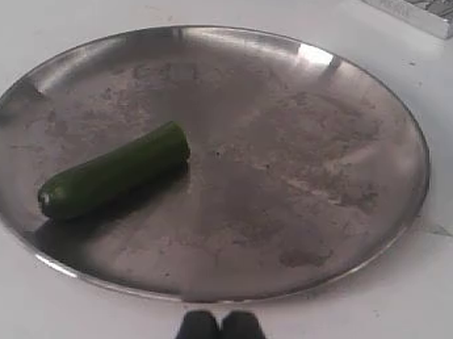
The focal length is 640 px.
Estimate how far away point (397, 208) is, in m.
0.35
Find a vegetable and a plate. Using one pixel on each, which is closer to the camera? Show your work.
Vegetable: pixel (116, 168), depth ≈ 34.4 cm
Plate: pixel (318, 163), depth ≈ 38.3 cm
Compare the depths: 34.4 < 38.3
Answer: vegetable
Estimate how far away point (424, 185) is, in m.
0.36
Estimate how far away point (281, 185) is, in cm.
36.7
